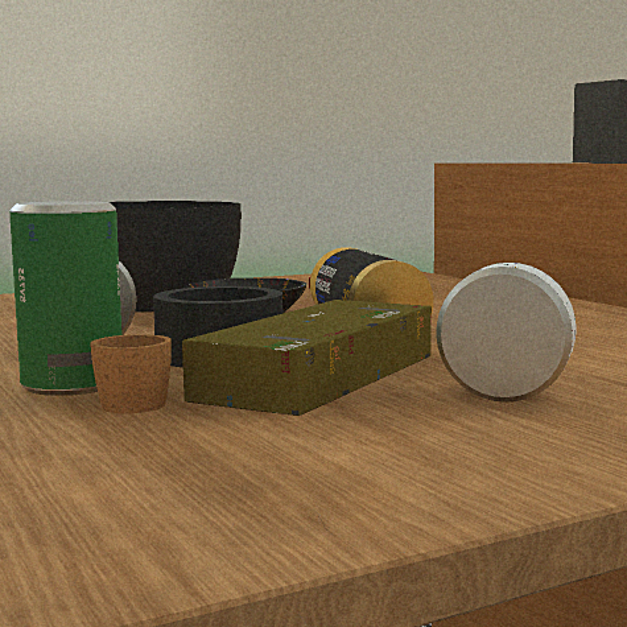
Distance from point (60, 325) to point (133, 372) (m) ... 0.08
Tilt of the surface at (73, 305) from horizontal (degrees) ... 90
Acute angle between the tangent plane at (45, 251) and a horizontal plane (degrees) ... 90
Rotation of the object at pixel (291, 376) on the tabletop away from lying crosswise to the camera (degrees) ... 60
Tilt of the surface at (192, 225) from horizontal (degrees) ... 87
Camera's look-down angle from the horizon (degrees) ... 9
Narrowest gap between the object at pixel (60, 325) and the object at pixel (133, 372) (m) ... 0.02
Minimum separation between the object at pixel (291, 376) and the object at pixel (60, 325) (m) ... 0.06
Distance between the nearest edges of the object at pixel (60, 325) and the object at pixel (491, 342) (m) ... 0.21
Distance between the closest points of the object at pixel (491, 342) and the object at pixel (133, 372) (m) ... 0.16
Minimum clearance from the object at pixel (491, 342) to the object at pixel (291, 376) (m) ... 0.05
